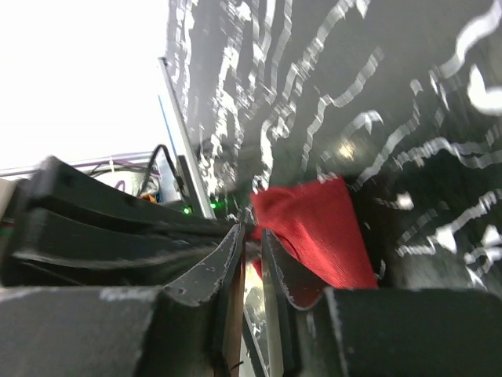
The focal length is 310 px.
the red napkin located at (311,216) lateral side vs the fingertips ... Right.
fingertips to the red napkin along approach axis ... 0.4 inches.
